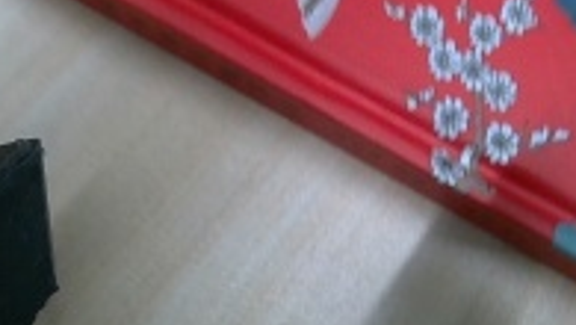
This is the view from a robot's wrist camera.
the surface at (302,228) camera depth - 0.112m.
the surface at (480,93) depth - 0.115m.
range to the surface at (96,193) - 0.106m.
